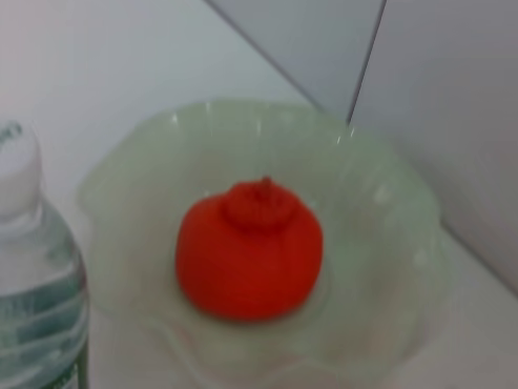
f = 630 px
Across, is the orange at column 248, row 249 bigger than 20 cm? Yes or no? No
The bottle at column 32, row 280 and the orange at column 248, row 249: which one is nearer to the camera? The bottle is nearer.
